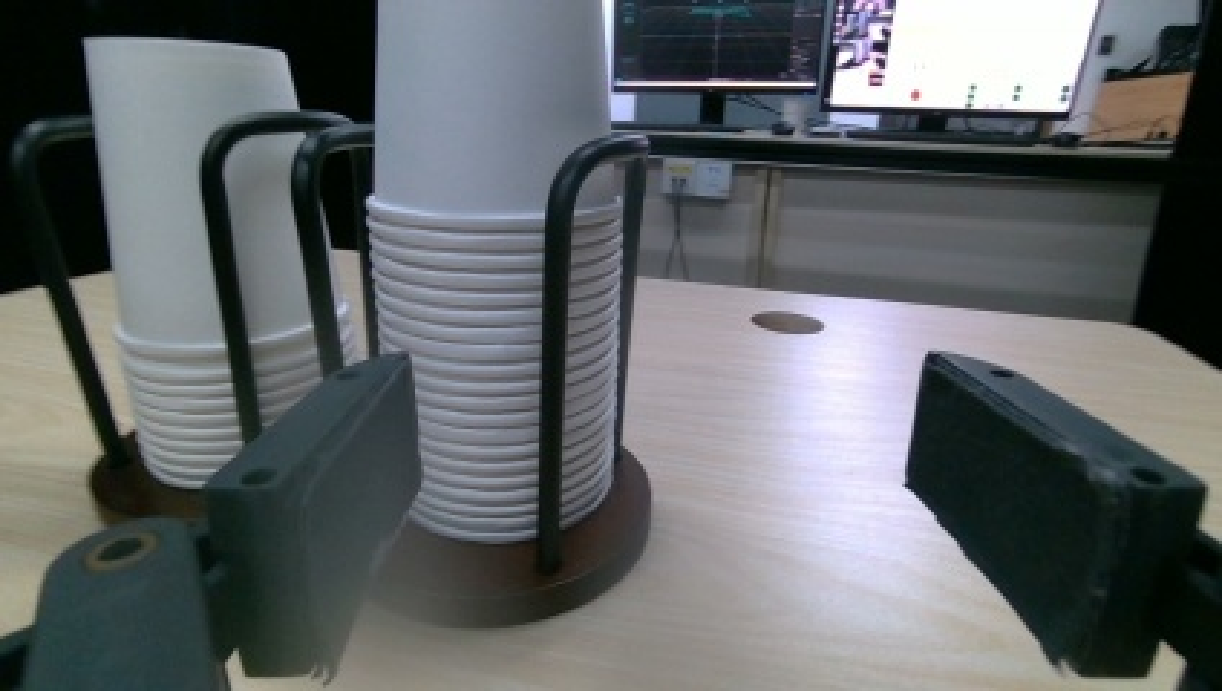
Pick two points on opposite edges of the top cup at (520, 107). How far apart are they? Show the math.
Physical size ≈ 6.0 cm
Endpoints: (376, 107), (606, 107)
Size in the image = 606 - 376 = 230 px
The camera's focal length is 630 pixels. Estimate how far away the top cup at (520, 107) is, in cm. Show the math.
Distance = focal length · physical size / size in the image = 630 · 6.0 / 230 = 16.4 cm
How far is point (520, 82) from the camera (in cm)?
15.1
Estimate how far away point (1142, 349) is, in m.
0.405
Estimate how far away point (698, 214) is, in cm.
160.4
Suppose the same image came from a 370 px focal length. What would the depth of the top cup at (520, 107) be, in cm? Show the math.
Distance = focal length · physical size / size in the image = 370 · 6.0 / 230 = 9.7 cm
